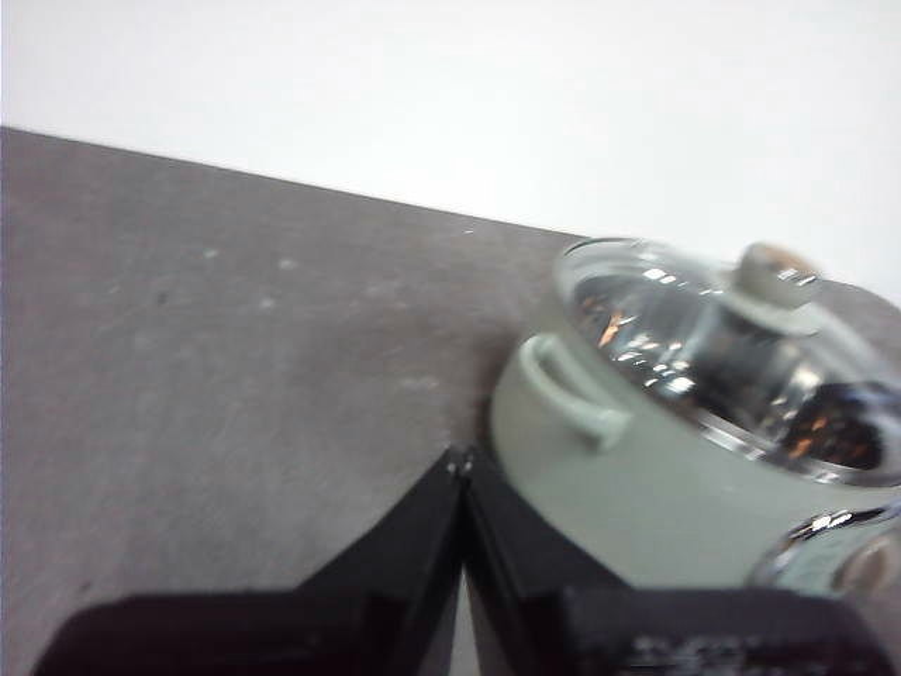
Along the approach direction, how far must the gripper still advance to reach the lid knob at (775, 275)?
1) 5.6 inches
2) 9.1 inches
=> 2
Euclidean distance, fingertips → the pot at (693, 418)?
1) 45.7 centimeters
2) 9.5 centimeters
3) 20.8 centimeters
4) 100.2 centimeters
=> 3
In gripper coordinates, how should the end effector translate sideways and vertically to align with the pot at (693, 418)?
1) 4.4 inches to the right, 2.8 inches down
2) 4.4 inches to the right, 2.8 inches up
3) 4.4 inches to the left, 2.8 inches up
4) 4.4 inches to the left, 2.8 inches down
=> 1
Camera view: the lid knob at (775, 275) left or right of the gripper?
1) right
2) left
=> 1
